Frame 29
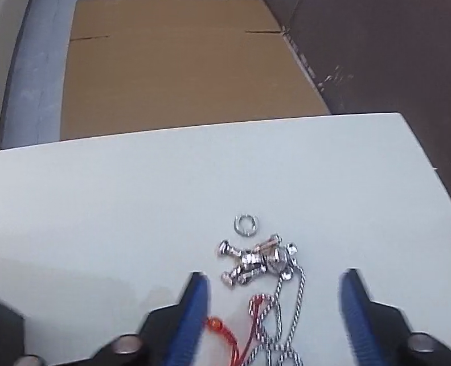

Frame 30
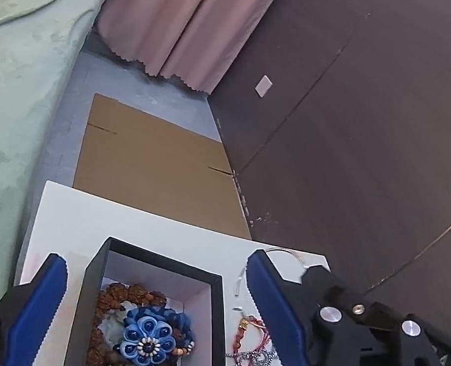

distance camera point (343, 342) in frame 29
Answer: approx. 162 millimetres
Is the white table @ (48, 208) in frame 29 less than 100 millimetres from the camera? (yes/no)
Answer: no
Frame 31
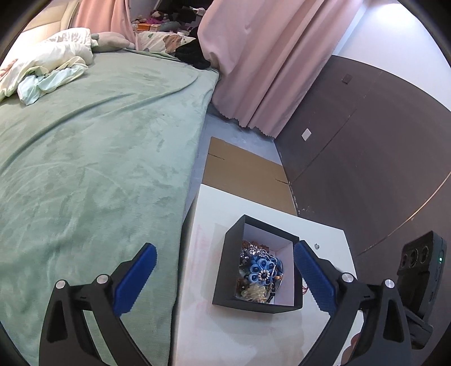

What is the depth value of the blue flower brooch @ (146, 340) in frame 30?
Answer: approx. 186 millimetres
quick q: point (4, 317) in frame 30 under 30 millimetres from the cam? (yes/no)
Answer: no
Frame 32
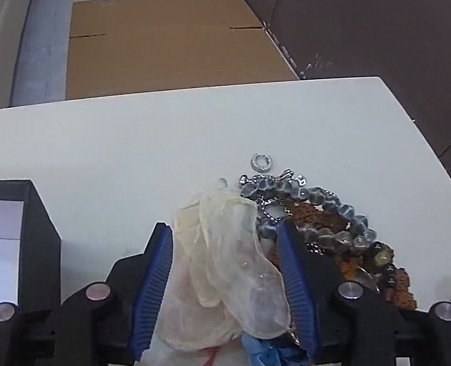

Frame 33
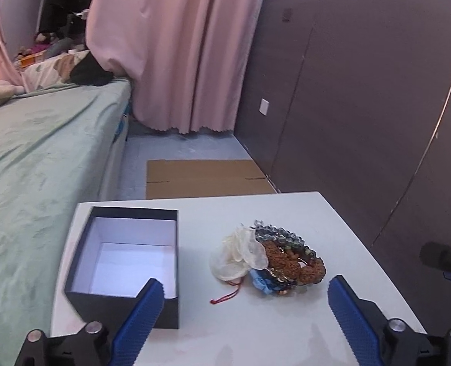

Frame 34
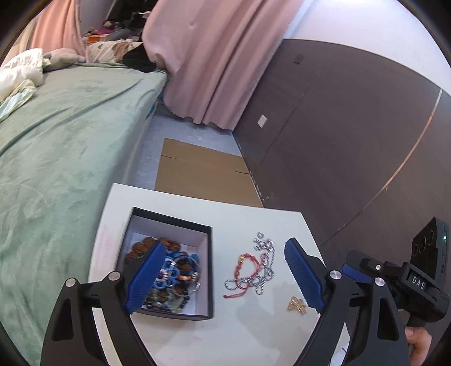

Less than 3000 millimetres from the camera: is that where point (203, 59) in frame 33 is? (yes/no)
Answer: yes
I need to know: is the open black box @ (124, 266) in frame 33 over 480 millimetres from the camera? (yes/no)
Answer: no
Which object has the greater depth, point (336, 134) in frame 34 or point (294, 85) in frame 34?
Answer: point (294, 85) in frame 34
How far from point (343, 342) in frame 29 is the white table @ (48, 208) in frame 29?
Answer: approx. 172 millimetres
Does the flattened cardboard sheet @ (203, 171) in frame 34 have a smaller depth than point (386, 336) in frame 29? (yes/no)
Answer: no
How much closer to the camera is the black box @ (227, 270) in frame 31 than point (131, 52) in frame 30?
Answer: 1267 millimetres
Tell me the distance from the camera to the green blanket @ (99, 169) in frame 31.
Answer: approx. 233 millimetres
